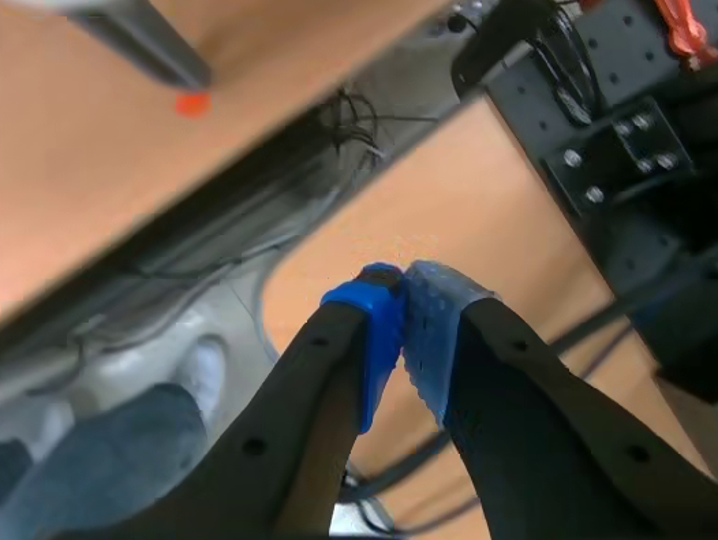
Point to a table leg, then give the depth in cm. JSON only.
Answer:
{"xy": [141, 33], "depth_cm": 27.2}

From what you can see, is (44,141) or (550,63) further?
(44,141)

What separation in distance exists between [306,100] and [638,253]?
0.893ft

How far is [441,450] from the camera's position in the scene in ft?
1.28

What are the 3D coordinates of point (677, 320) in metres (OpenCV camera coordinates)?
(0.236, 0.038, 0.397)

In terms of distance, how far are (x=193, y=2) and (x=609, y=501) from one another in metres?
0.43

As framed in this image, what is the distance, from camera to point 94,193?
41.1cm

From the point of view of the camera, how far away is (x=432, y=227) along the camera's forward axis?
39.9 cm

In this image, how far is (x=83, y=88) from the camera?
40.3 cm

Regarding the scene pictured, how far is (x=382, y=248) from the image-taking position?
0.40 metres

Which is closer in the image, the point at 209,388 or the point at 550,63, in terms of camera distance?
the point at 550,63

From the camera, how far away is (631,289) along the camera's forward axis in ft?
1.30

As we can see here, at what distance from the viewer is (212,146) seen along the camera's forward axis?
1.339 feet

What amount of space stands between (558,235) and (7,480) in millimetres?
1097

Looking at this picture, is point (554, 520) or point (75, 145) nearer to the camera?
point (554, 520)

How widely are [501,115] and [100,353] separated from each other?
3.474ft

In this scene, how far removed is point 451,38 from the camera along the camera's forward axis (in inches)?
42.97

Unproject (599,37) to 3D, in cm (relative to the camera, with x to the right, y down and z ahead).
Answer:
(17.2, -16.6, 38.0)
